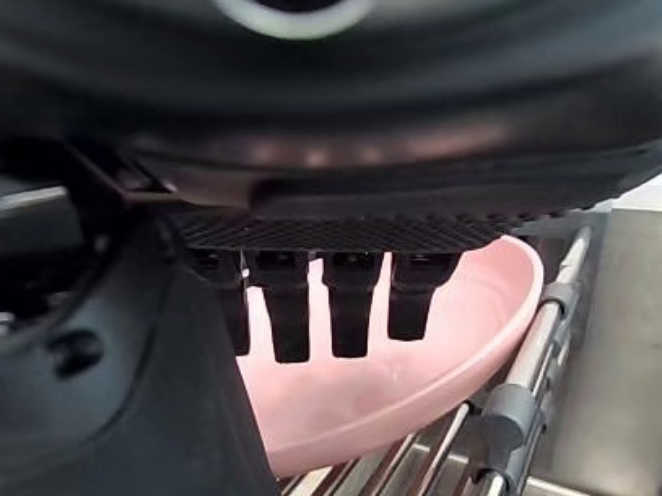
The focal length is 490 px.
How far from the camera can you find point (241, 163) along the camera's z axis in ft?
0.19

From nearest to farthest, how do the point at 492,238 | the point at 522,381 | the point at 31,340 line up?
the point at 31,340 < the point at 492,238 < the point at 522,381

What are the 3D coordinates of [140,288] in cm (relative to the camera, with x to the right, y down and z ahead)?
(-2.2, 0.5, 5.8)

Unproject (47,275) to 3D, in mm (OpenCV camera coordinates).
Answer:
(-31, 3, 54)

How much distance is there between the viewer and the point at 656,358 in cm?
33.4

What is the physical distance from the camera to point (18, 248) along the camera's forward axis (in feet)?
0.17

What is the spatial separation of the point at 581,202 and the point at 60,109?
0.07m

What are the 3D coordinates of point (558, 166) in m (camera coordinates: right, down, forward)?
(0.029, -0.010, 0.063)

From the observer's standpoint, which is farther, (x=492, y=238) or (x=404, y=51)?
(x=492, y=238)

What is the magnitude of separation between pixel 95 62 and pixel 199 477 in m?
0.05

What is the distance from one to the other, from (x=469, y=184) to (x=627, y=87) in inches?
0.78

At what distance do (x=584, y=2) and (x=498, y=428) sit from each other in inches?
5.78

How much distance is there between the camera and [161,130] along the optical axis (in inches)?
2.13

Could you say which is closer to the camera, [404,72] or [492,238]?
[404,72]

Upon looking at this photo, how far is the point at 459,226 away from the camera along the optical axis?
84mm

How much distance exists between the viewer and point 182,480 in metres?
0.06

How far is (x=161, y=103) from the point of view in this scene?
5.2 centimetres

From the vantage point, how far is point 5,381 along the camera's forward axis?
1.81 inches

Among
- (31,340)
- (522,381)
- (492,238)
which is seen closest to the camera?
(31,340)

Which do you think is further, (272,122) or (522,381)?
(522,381)

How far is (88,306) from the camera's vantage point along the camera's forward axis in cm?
5.0

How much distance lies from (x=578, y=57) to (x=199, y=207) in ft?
0.17
